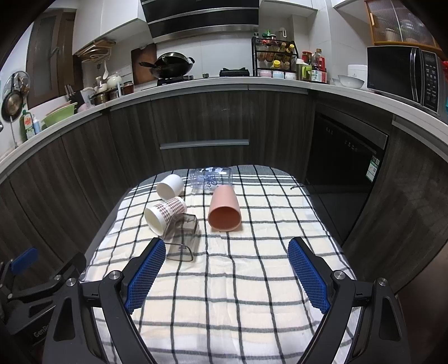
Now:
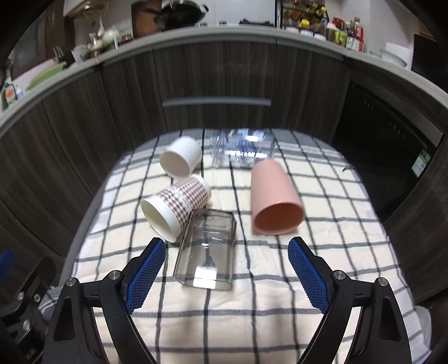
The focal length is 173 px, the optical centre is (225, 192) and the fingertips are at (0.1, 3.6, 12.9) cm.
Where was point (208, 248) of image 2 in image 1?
[183, 239]
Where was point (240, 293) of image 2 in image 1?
[199, 263]
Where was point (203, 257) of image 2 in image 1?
[179, 244]
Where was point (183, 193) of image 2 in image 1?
[169, 206]
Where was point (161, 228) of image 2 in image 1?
[155, 228]
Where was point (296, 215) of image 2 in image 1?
[237, 216]
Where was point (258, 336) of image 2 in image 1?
[208, 290]
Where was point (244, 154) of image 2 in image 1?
[210, 183]
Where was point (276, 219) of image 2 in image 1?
[226, 221]
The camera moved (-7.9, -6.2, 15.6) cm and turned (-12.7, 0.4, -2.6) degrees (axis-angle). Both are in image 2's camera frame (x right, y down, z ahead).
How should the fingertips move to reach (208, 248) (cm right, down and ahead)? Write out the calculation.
Same point in image 1: (183, 239)
Lens distortion: small
Corrected for the turn = (183, 239) rotated by (12.7, -0.4, 2.6) degrees = (182, 198)
Shift in y = 198 - 248 = -50 px
Pixels from centre = 198 - 192 = 6 px
Depth = (focal length * move down - pixels from centre * move ahead) / shift = (173 * (-6.2) - 6 * 15.6) / (-50) = (-1072.6 - 93.6) / (-50) = -1166.2 / (-50) = 23.3 cm
Right of the camera: about -2.4 cm
Down from the camera: about 7.9 cm
From the fingertips = (right, down, depth) - fingertips = (-2.4, 7.9, 23.3) - (0.1, 3.6, 12.9) = (-2.5, 4.3, 10.4) cm
Is that point where the fingertips would close? no
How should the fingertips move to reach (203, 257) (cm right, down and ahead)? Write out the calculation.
Same point in image 1: (179, 244)
Lens distortion: small
Corrected for the turn = (179, 244) rotated by (12.7, -0.4, 2.6) degrees = (178, 202)
Shift in y = 202 - 257 = -55 px
Pixels from centre = 202 - 192 = 10 px
Depth = (focal length * move down - pixels from centre * move ahead) / shift = (173 * (-6.2) - 10 * 15.6) / (-55) = (-1072.6 - 156) / (-55) = -1228.6 / (-55) = 22.3 cm
Right of the camera: about -3.1 cm
Down from the camera: about 9.0 cm
From the fingertips = (right, down, depth) - fingertips = (-3.1, 9.0, 22.3) - (0.1, 3.6, 12.9) = (-3.2, 5.4, 9.4) cm
Is that point where the fingertips would close? no
